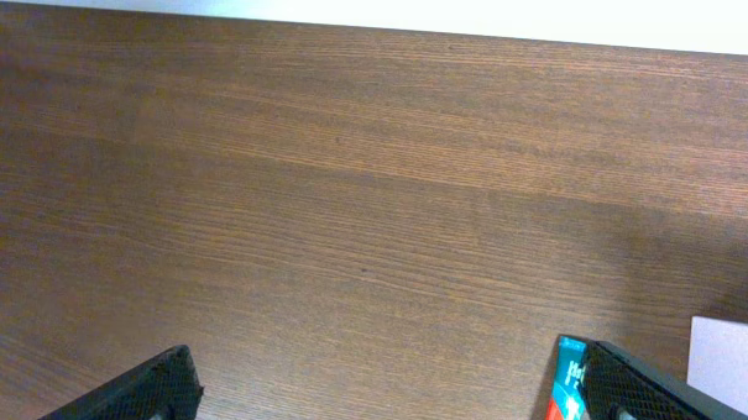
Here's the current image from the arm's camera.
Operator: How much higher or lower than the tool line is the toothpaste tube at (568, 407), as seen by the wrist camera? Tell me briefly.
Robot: Should be 20.3 cm down.
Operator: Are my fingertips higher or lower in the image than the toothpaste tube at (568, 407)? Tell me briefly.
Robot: The fingertips are higher in the image.
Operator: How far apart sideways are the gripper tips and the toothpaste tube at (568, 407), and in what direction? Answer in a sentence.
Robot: It comes to 14.1 cm to the right.
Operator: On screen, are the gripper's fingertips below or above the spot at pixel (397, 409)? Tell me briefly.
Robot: The gripper's fingertips appear above the spot at pixel (397, 409) in the picture.
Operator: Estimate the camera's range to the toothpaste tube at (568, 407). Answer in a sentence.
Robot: It's 32.2 cm away.
